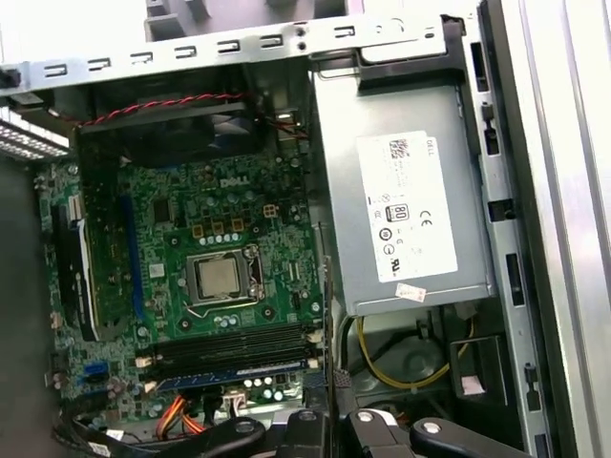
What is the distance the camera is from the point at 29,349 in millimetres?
311

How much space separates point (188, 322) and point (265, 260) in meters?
0.089

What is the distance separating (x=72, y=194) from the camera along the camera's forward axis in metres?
0.342

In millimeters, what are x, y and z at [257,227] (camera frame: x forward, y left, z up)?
(341, 41, 5)

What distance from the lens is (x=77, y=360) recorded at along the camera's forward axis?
33.4 centimetres

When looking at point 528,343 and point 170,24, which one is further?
point 170,24

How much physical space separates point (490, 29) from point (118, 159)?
298 mm

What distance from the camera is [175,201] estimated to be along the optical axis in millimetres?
343

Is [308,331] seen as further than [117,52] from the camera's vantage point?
Yes

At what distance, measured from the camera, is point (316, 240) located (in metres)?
0.346

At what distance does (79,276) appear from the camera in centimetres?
27.0

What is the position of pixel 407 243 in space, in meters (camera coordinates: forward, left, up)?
(0.201, -0.055, -0.006)

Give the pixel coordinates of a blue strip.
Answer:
[240, 373]

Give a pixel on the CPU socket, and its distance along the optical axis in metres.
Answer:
(224, 277), 0.335 metres

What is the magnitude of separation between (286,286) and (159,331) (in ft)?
0.394

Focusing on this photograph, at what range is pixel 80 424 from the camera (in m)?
0.280

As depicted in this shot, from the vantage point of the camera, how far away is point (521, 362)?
190mm

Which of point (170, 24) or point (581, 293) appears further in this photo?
point (581, 293)

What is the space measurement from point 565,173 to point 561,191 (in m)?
0.018
